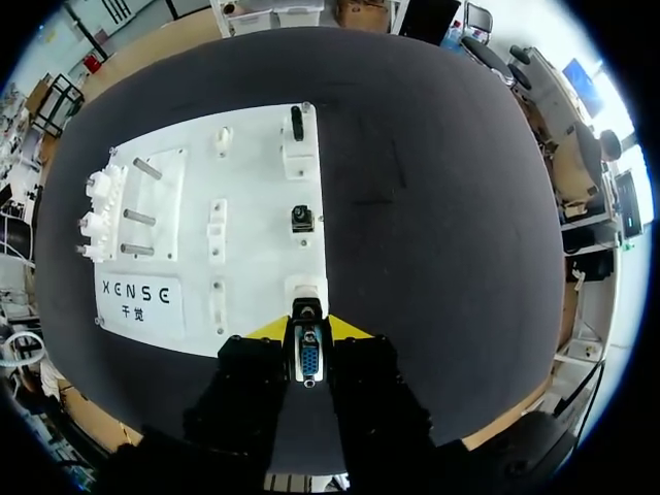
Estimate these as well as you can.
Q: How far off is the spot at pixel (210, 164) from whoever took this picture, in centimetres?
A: Approximately 19 centimetres.
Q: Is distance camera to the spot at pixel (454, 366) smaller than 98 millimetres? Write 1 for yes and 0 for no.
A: 0
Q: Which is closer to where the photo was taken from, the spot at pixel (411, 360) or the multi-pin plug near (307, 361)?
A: It looks like the multi-pin plug near (307, 361) is nearer.
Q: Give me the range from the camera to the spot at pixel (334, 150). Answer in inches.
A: Close to 8 inches.
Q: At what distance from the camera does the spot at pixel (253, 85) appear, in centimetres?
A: Around 21 centimetres.
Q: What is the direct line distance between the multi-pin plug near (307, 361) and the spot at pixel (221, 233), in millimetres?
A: Approximately 133 millimetres.
